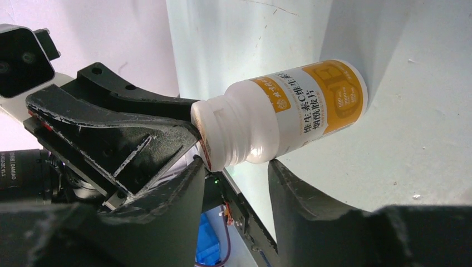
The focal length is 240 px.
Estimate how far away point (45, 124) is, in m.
0.163
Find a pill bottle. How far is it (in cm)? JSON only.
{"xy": [279, 109], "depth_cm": 12.4}
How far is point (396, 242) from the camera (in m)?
0.035
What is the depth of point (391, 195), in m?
0.158
